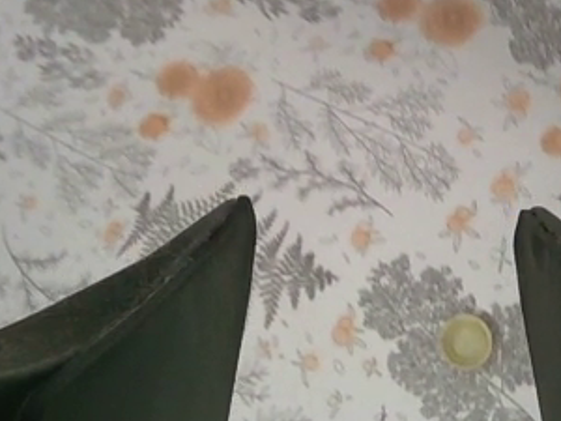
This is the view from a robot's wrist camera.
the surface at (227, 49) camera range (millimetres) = 550
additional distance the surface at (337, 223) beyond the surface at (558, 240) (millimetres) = 363
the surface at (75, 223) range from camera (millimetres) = 553
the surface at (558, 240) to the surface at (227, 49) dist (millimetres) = 460
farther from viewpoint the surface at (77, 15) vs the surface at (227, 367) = surface at (77, 15)
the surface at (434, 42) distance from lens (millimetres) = 488
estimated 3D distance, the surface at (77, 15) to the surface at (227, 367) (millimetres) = 540
